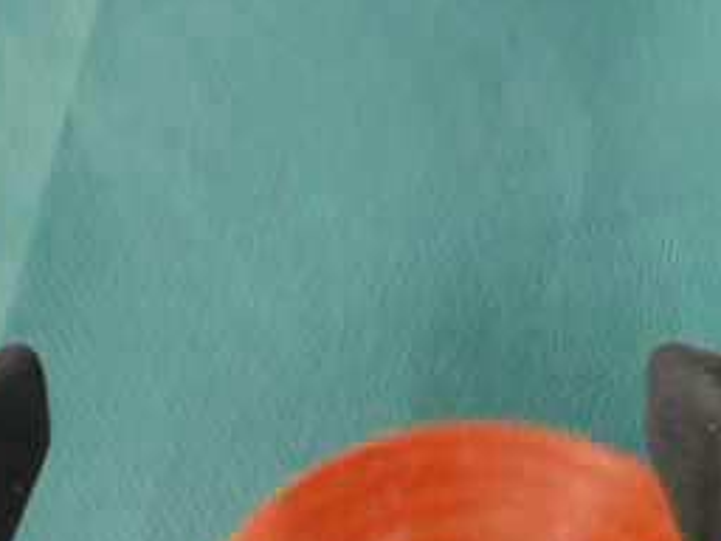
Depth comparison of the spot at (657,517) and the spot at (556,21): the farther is the spot at (556,21).
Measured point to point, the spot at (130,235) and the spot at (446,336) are 4.2cm apart.
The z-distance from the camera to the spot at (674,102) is 24.0cm.
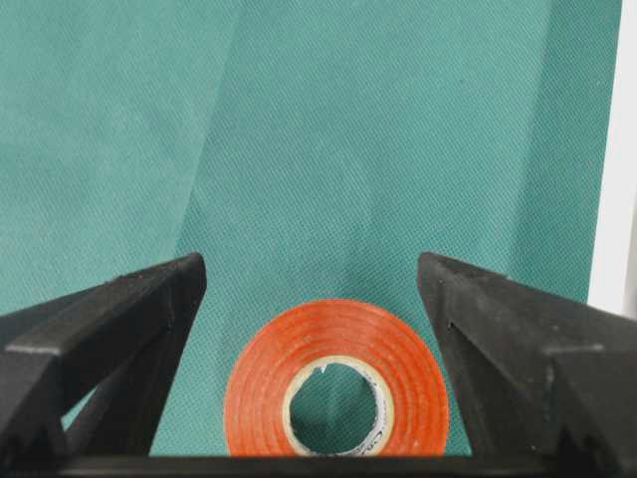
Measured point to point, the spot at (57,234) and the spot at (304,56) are 11.4cm apart.
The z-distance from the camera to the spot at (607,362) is 8.3cm.
